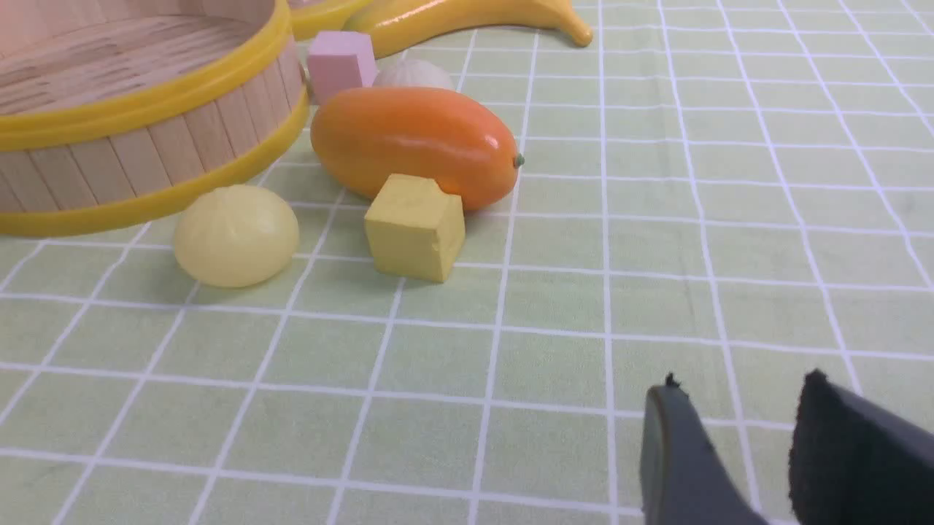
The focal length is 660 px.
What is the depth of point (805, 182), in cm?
34.1
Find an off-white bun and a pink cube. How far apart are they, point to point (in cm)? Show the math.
Off-white bun: pixel (414, 74), depth ≈ 37.6 cm
Pink cube: pixel (341, 63), depth ≈ 41.6 cm
Difference in the image plane ≈ 5.3 cm
Depth difference = 41.6 - 37.6 = 4.0 cm
Distance = sqrt(difference in the image plane^2 + depth difference^2) = sqrt(5.3^2 + 4.0^2) = 6.6 cm
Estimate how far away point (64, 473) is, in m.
0.254
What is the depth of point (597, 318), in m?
0.289
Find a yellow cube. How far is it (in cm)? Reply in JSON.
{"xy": [414, 227], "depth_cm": 29.2}
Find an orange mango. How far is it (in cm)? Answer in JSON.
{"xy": [412, 141], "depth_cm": 31.6}
